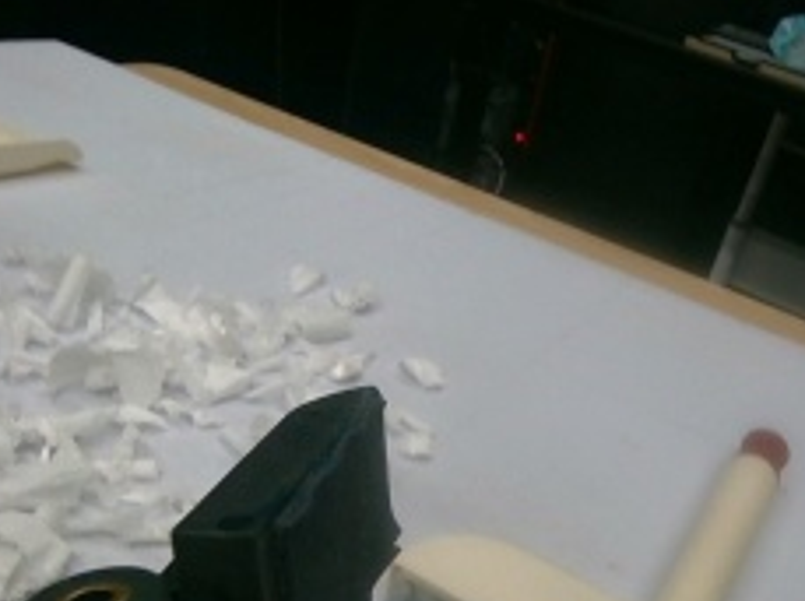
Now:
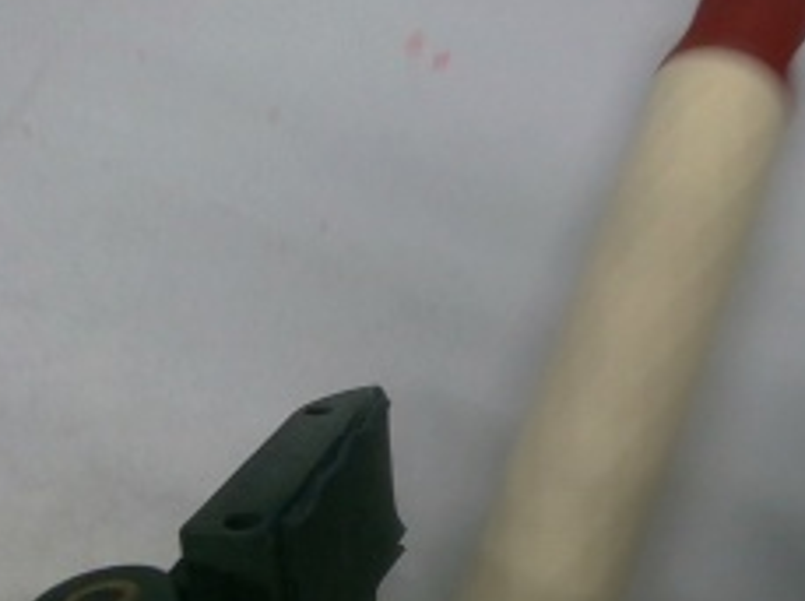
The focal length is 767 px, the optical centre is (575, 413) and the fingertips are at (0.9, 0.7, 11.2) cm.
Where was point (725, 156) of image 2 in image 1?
[753, 488]
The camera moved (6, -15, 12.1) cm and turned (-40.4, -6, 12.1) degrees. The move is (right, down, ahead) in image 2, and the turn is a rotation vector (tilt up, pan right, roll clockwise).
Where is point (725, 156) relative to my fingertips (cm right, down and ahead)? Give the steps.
Same point in image 1: (753, 488)
Lens distortion: small
With the camera's turn undone = (753, 488) rotated by (40.4, 6, -12.1) degrees = (843, -193)
Shift in y = -193 − 156 = -349 px
Pixels from centre = -193 − 413 = -606 px
Depth = (focal length × move down − pixels from centre × move ahead) ÷ shift = (767 × (-15) − (-606) × 12.1) ÷ (-349) = (-11505 − (-7332.6)) ÷ (-349) = -4172.4 ÷ (-349) = 12.0 cm
Right of the camera = (x − centre x) × depth ÷ focal length = (725 − 575) × 12.0 ÷ 767 = 2.3 cm
Down from the camera = (y − centre y) × depth ÷ focal length = (156 − 413) × 12.0 ÷ 767 = -4.0 cm
From the fingertips = (right, down, depth) − fingertips = (2.3, -4.0, 12.0) − (0.9, 0.7, 11.2) = (1.4, -4.7, 0.8) cm
Would closing now pinch that exact spot? no
